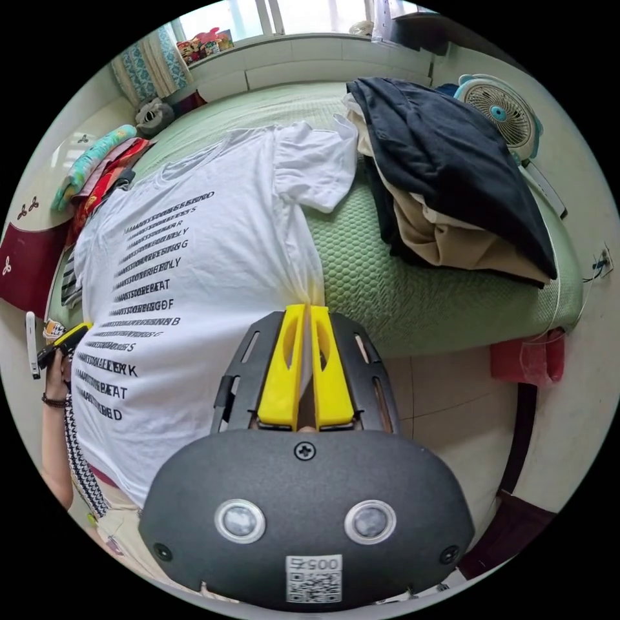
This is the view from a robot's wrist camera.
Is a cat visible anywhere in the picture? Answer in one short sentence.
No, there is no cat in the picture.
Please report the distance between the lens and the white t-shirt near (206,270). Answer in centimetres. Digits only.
19.3
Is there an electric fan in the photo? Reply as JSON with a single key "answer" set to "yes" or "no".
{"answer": "yes"}
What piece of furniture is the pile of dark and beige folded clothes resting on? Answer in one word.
Bed
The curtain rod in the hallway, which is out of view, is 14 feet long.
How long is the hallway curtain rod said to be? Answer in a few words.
14 feet long
